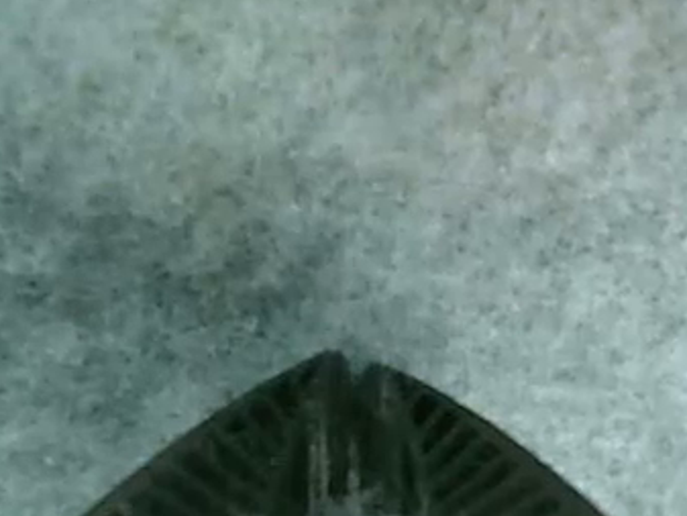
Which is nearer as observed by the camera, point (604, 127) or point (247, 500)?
point (247, 500)

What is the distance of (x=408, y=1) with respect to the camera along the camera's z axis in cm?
14.0

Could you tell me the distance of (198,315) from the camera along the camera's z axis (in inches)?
5.71

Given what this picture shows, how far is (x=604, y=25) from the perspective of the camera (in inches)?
5.48

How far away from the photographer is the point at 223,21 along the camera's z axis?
0.141m

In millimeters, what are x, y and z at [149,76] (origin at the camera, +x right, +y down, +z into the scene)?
(-30, -28, 142)

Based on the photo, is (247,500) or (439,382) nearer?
(247,500)

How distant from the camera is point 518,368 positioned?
14.4cm

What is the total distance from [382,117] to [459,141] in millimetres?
13

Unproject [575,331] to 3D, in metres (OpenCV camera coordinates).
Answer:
(0.036, 0.011, 0.143)

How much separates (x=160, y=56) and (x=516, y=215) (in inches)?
2.36

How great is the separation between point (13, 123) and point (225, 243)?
1.46 inches

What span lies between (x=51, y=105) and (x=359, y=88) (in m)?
0.047

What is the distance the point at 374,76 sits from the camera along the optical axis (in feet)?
0.462

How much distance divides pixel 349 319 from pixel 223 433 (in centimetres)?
3.7

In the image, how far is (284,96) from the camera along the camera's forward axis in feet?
0.465

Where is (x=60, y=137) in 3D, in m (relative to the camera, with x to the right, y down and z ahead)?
(-0.043, -0.018, 0.143)

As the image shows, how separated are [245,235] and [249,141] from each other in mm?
14

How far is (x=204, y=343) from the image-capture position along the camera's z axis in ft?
0.477

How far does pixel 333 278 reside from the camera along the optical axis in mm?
144

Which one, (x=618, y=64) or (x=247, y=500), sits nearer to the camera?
(x=247, y=500)
